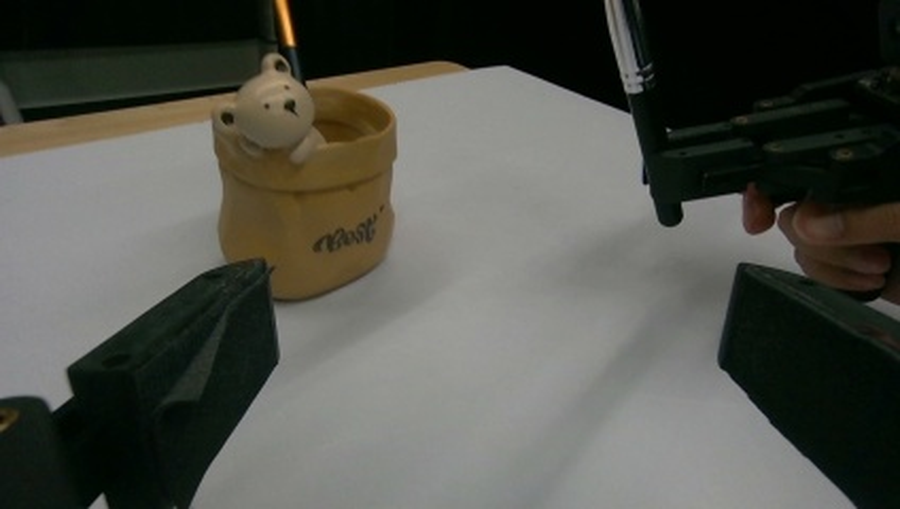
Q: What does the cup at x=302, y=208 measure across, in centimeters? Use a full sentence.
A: The real width of the cup at x=302, y=208 is roughly 7.2 centimeters.
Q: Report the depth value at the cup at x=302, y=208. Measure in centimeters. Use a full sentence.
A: The range from the camera to the cup at x=302, y=208 is 18.9 centimeters.
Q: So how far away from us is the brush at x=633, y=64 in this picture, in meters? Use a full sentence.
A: The brush at x=633, y=64 sits 0.182 meters from the camera.
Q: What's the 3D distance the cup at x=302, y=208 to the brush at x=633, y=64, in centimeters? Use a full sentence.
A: The segment joining the cup at x=302, y=208 and the brush at x=633, y=64 has a length of 14.5 centimeters.
